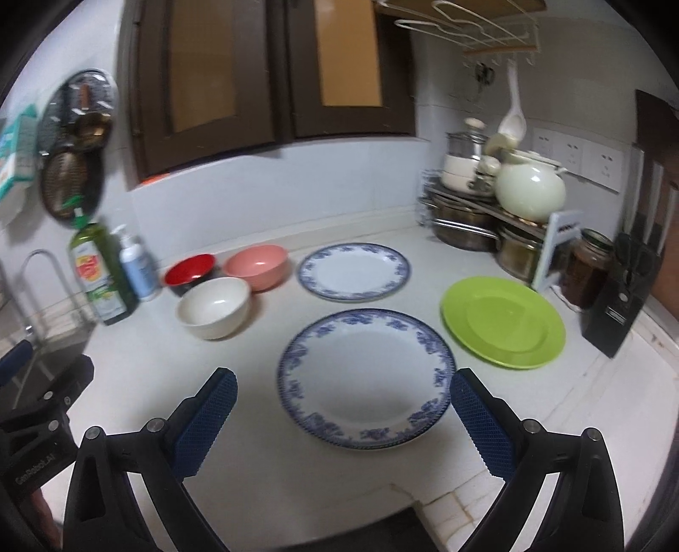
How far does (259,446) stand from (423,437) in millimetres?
172

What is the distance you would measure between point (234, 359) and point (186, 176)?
0.40 metres

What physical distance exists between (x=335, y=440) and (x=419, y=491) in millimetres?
97

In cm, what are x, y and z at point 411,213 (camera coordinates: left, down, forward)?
(-18.6, -21.4, 68.0)

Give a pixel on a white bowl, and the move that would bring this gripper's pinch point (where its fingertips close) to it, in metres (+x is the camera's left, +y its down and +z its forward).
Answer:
(213, 306), offset (0.228, -0.011, 0.286)

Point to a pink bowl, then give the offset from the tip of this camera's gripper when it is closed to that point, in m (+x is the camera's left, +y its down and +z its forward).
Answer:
(256, 266), offset (0.182, -0.090, 0.389)

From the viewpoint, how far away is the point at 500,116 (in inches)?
16.20

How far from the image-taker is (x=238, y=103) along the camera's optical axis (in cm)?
38.5

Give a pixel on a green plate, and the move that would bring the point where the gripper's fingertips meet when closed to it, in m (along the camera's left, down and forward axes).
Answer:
(503,321), offset (-0.253, 0.010, 0.230)

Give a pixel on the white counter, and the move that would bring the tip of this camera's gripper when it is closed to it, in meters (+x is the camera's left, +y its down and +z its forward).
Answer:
(272, 480), offset (0.071, 0.147, 0.070)

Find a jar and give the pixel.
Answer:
(588,272)

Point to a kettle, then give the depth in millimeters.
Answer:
[531,191], 345 millimeters

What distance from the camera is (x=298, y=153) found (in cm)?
50.9

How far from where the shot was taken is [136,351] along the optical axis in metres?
0.34

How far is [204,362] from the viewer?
332mm

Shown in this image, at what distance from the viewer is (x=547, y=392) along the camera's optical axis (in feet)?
0.79

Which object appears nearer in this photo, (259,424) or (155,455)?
(155,455)

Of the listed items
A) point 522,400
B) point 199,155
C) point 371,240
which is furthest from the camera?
point 371,240

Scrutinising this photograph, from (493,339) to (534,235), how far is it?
0.699ft

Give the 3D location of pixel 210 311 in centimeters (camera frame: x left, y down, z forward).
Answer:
(23.1, 3.3, 41.0)

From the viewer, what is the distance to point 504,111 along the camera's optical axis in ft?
1.30

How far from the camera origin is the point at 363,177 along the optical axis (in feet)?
1.94

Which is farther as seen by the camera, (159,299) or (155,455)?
(159,299)
